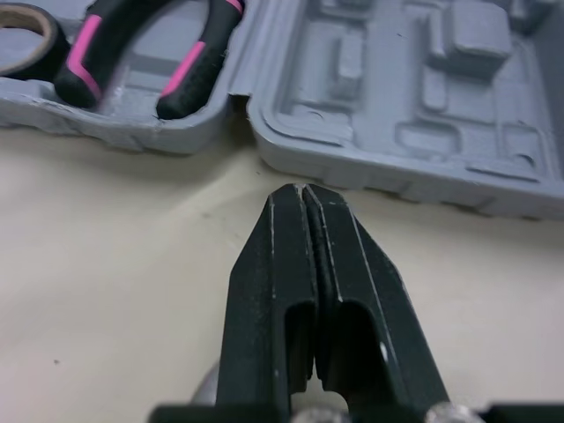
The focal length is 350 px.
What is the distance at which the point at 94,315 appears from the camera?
0.107 m

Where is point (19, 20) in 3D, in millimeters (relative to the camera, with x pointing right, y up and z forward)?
(-98, 72, 127)

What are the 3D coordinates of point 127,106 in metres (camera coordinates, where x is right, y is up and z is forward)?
(-0.054, 0.037, 0.120)

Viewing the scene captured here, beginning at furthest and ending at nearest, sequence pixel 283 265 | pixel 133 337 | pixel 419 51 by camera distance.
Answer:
1. pixel 419 51
2. pixel 133 337
3. pixel 283 265

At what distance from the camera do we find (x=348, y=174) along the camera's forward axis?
112mm

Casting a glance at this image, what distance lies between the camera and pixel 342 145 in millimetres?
107

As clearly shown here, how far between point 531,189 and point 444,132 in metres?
0.034

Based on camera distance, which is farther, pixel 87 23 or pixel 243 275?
pixel 87 23

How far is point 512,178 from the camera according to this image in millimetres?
106

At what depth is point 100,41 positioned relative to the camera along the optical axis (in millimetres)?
118

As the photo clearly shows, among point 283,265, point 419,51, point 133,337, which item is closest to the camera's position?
point 283,265

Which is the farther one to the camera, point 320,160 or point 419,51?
point 419,51

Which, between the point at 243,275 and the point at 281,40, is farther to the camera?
the point at 281,40

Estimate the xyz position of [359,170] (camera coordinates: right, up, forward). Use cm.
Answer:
(2.5, 1.3, 10.9)

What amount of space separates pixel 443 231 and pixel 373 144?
0.039 metres

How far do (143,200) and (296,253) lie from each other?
7.8cm

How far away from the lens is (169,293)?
0.109 meters

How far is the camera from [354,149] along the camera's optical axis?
107 mm

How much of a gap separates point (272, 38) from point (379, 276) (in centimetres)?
9.8

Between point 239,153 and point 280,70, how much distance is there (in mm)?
32

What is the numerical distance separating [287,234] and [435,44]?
11.8cm

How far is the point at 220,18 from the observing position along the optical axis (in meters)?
0.126

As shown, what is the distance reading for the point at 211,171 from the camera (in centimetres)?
12.3
